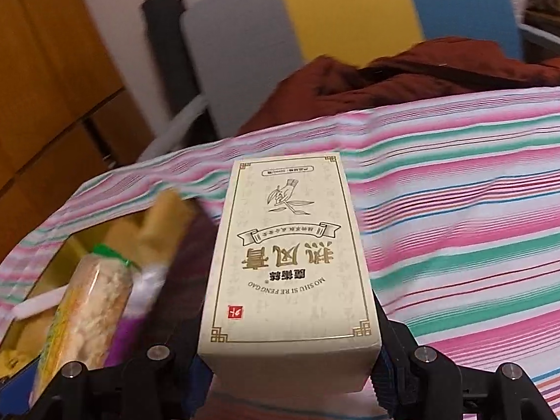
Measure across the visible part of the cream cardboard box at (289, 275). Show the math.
Physical span ≈ 5.1 cm
Endpoints: (208, 282), (367, 270)
Span in pixels = √((367 - 208)² + (282 - 270)²) = 159 px
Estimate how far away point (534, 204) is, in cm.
19.2
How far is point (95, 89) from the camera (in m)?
1.028
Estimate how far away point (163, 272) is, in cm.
24.1
